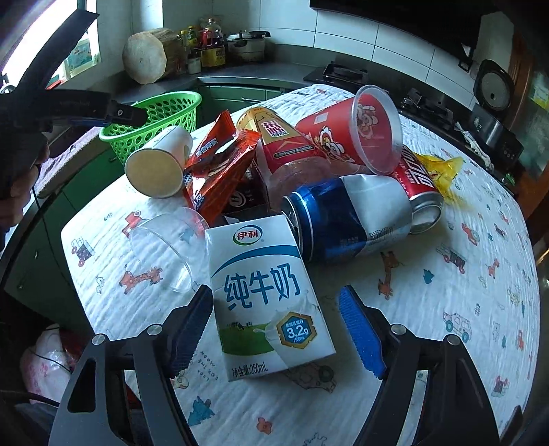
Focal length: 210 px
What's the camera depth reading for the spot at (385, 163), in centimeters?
roughly 18.6cm

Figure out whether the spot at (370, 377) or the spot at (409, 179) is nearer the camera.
the spot at (370, 377)

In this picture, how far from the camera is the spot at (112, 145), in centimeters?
roughly 33.6cm

